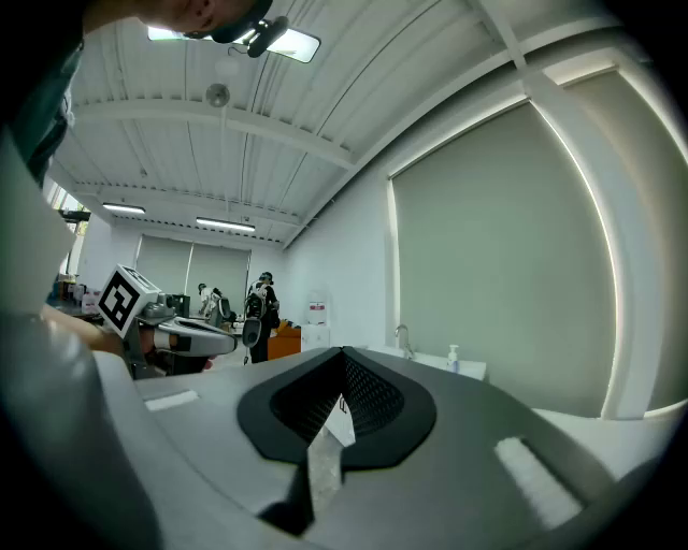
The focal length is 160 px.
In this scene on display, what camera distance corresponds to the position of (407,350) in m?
1.007

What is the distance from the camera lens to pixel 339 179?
201.6cm

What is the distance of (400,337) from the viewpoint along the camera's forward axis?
4.396 ft

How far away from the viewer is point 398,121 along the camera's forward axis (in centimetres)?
115.6

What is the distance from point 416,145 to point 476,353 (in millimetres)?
1808

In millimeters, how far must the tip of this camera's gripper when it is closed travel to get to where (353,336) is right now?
1686

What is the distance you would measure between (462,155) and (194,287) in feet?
19.496

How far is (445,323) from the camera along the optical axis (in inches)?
41.07

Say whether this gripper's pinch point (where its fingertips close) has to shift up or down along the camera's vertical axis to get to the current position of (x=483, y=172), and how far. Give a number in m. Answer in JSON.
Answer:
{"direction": "up", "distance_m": 0.777}

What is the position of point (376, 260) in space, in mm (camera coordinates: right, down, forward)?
(315, -85, 1531)

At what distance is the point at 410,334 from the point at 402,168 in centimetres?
167.5

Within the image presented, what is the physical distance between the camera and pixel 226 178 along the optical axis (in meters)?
2.019

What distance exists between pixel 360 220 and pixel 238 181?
2.096m

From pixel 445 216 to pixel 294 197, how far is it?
2.468m

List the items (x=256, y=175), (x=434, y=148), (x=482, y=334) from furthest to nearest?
(x=256, y=175) → (x=434, y=148) → (x=482, y=334)

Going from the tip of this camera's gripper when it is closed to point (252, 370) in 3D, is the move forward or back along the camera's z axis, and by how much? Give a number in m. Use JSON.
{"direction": "back", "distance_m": 0.042}

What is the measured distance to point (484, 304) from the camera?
84.2cm

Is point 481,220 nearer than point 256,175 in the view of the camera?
Yes

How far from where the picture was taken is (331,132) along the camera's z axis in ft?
4.853

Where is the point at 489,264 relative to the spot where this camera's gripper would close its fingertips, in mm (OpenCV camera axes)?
(951, -83, 738)

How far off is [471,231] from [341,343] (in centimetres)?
170.5

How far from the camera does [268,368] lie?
0.068 m

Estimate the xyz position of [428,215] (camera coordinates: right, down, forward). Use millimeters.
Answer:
(735, -470, 1282)

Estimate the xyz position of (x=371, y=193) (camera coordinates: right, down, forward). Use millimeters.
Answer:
(314, -860, 1738)

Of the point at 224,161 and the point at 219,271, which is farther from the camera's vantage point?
the point at 219,271

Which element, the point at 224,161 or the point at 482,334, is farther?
the point at 224,161

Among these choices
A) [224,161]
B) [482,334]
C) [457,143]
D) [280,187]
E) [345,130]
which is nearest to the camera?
[482,334]
